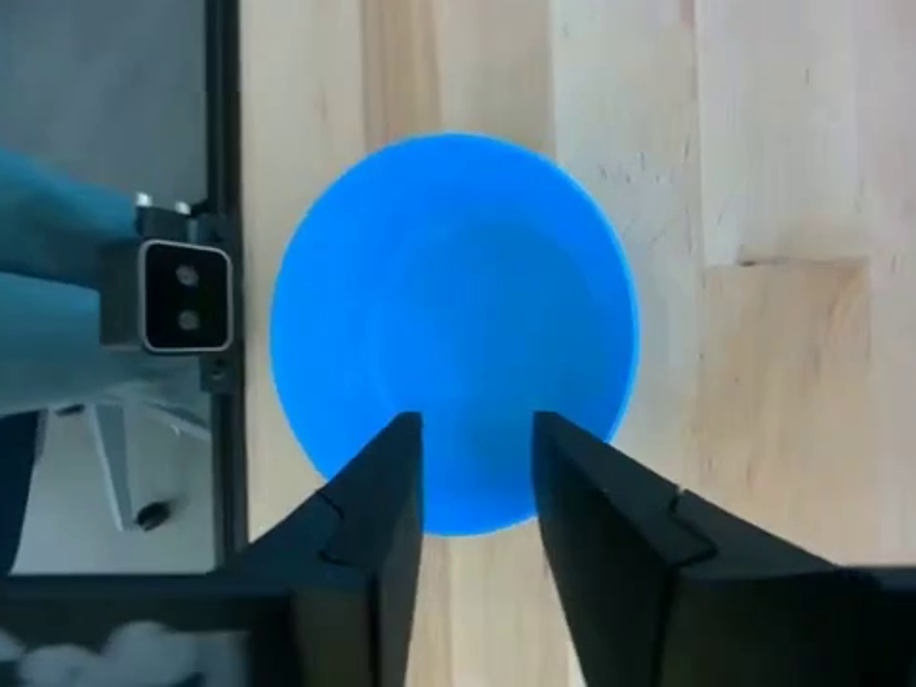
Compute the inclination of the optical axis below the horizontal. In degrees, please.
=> 67
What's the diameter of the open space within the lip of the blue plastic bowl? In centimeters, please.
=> 10.9
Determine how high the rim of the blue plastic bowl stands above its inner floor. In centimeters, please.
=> 4.3
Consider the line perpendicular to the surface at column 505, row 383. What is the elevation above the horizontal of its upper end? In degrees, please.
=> 84
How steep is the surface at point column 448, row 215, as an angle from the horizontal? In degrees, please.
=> 59
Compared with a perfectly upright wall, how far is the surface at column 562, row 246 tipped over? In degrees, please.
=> 35
